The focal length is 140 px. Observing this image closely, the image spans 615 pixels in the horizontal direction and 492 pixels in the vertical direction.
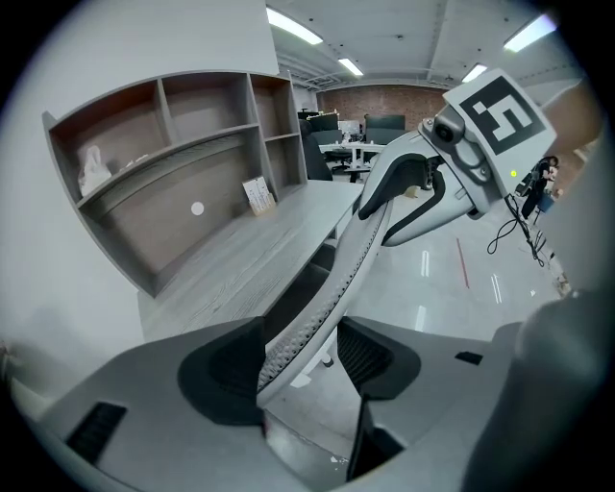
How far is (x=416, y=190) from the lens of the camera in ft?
7.23

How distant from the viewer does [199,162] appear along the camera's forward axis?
419 mm

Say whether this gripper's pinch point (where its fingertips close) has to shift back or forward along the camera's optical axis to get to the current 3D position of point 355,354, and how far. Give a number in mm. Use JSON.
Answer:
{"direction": "back", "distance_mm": 37}

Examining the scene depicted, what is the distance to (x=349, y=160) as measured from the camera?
3.41 meters

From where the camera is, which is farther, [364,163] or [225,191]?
[364,163]

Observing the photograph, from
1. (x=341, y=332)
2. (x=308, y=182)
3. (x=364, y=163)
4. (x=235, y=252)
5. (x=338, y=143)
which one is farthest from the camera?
(x=364, y=163)

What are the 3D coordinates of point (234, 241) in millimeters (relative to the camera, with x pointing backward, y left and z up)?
(-465, 244, 13)

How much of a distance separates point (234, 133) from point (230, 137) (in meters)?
0.04

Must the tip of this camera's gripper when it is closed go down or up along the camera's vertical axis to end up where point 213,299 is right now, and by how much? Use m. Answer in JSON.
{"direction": "down", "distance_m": 0.076}

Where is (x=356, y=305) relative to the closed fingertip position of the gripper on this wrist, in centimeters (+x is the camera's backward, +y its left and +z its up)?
(-85.3, -34.7, -37.5)

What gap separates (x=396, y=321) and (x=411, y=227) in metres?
1.01

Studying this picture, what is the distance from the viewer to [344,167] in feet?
11.38

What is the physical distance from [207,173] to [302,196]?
0.42 m

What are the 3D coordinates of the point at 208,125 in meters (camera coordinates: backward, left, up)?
(-0.383, 0.366, 0.448)

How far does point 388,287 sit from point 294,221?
938 mm

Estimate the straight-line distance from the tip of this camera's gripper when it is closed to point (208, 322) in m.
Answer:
0.29

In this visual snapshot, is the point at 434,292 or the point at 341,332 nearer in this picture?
the point at 341,332

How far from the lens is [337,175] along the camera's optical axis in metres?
3.29

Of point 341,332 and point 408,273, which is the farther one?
point 408,273

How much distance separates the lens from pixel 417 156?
104 millimetres

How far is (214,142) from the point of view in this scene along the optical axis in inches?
16.81

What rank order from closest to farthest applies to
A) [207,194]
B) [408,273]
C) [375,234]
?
1. [375,234]
2. [207,194]
3. [408,273]

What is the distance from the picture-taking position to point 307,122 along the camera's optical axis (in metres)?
1.00

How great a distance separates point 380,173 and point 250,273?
0.34 m

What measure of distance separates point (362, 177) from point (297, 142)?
8.895 feet

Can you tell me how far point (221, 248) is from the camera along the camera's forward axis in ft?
1.47

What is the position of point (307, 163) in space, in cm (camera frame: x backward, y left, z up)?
(-100.6, -1.2, 61.6)
